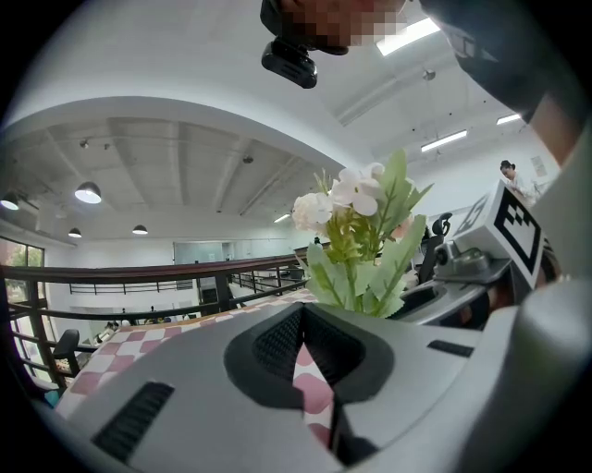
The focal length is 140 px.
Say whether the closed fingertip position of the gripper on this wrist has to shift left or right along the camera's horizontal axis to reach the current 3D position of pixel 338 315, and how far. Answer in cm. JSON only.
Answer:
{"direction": "right", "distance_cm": 2.0}

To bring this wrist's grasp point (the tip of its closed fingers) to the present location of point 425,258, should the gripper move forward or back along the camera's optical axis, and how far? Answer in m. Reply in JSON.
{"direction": "forward", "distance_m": 0.977}

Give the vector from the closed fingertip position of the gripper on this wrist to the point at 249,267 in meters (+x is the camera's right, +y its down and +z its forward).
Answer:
(-0.303, 0.137, 0.704)

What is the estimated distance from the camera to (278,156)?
3327mm

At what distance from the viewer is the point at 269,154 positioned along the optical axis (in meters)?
3.21

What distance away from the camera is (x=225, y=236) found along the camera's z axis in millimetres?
5867

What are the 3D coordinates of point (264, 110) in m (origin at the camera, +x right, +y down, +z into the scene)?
(-0.373, -1.407, 1.216)

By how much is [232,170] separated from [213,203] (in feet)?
7.73

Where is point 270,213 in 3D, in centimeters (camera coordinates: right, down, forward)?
(-133.7, -111.3, 675.7)

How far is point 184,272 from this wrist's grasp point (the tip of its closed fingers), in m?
0.77

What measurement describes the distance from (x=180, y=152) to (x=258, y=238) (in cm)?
456.1

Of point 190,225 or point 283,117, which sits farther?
point 190,225

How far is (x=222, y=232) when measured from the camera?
19.091 ft

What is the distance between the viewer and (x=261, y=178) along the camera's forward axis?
423.1cm

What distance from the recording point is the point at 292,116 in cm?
153.0

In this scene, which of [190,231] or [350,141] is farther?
[190,231]

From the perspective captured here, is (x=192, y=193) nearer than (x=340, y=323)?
No

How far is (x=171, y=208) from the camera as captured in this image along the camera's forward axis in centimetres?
448.3

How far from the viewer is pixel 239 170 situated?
11.890ft

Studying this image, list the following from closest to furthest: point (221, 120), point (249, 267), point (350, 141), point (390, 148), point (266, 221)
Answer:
point (249, 267) → point (221, 120) → point (350, 141) → point (390, 148) → point (266, 221)

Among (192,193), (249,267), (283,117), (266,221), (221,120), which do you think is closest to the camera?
(249,267)

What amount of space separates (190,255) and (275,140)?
6.56 m

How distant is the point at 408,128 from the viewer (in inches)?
103.24

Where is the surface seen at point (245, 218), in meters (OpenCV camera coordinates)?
(-2.509, -0.863, 6.458)

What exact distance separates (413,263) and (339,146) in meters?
4.08

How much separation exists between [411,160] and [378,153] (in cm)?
143.3

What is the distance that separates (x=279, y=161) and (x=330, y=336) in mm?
4079
